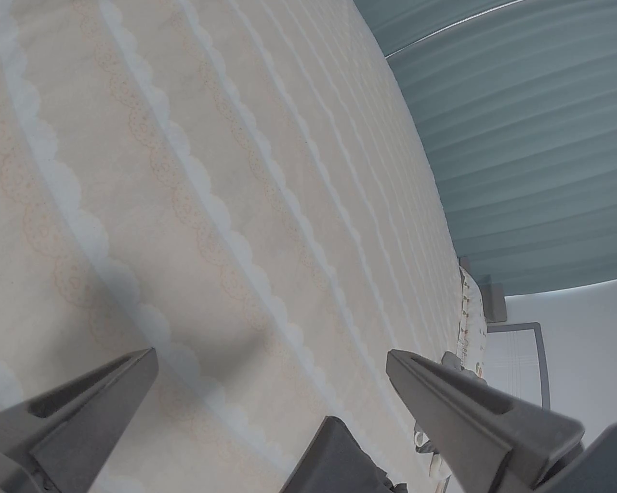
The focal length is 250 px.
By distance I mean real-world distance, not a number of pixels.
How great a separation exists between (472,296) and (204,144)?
1.402 m

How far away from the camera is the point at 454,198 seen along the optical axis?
1.416 metres

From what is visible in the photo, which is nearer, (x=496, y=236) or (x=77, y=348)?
(x=77, y=348)

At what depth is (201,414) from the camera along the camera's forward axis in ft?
0.415

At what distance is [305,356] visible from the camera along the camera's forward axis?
20.8cm

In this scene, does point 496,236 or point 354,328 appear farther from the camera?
point 496,236

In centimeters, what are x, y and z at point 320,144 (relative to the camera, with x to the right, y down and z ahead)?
(1.6, -11.9, 28.0)

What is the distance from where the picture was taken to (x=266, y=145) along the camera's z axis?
0.676 feet

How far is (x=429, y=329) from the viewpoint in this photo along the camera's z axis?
1.886 feet

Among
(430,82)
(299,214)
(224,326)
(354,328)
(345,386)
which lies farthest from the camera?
(430,82)

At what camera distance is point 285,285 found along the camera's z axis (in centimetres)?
20.0

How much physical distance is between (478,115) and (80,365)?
1.643 meters

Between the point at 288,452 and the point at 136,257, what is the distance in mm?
196

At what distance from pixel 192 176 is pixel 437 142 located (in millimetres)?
1509

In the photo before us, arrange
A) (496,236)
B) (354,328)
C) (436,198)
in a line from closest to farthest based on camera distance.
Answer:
(354,328), (436,198), (496,236)

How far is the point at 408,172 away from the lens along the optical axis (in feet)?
2.098

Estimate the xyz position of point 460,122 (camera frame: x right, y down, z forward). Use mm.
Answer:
(848, -655, 1182)

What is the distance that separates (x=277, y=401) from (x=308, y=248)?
13.3 centimetres

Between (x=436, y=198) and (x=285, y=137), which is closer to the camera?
(x=285, y=137)

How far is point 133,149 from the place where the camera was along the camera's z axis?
11.5cm

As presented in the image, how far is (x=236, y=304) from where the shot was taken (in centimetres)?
16.1

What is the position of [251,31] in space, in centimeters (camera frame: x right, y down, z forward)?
(-5.5, -23.7, 21.4)

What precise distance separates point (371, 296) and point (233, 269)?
214mm
